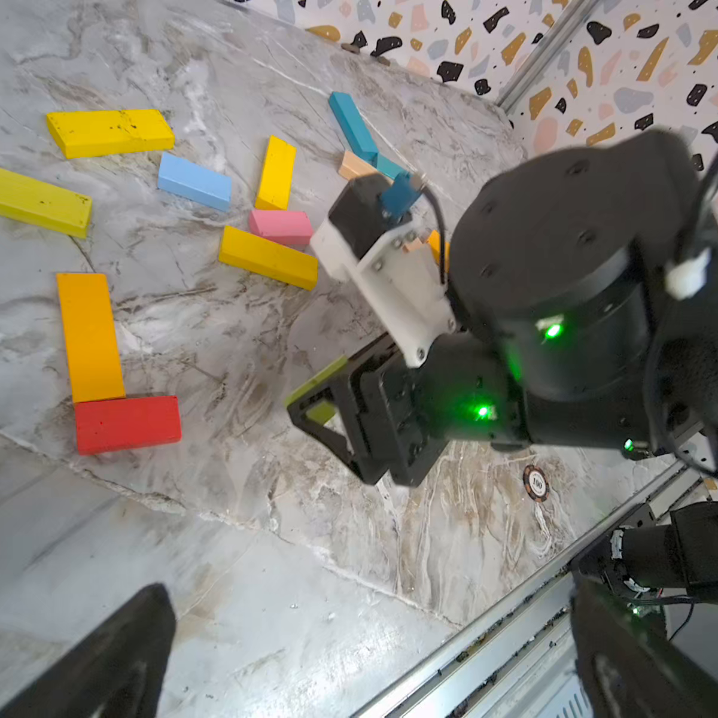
**Question:** Looking at this frame, how far are the fingertips from the blue block at [183, 178]?
**Answer:** 371 mm.

**Question:** Looking at this frame, how far are the fingertips from the red block at [119, 425]?
**Answer:** 235 mm.

